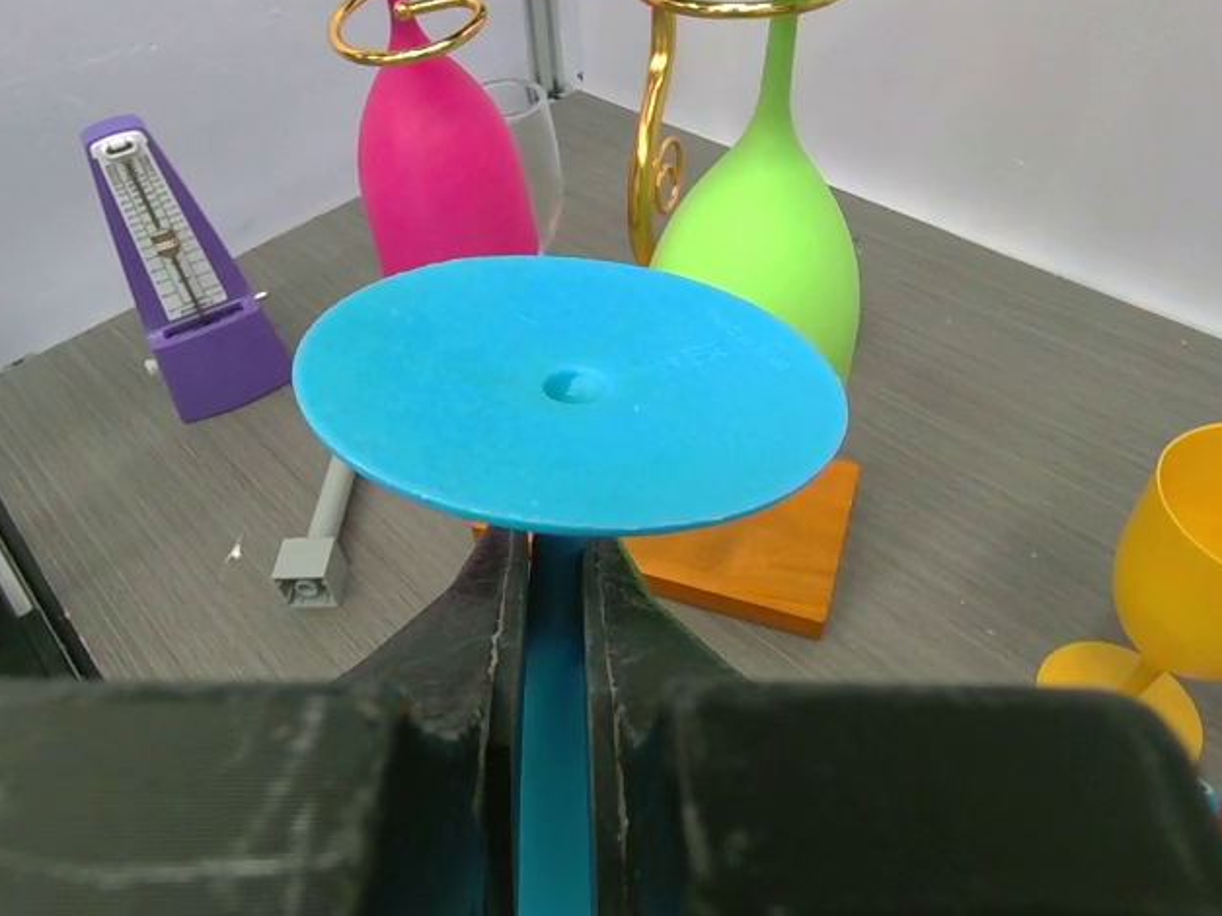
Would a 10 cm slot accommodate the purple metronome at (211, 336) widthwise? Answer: Yes.
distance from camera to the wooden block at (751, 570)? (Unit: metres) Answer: Approximately 0.476 m.
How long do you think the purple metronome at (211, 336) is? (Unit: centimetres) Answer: Approximately 20.9 cm.
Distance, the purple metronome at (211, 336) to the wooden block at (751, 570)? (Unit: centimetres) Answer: Approximately 40.7 cm.
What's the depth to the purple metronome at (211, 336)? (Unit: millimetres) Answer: Approximately 598 mm.
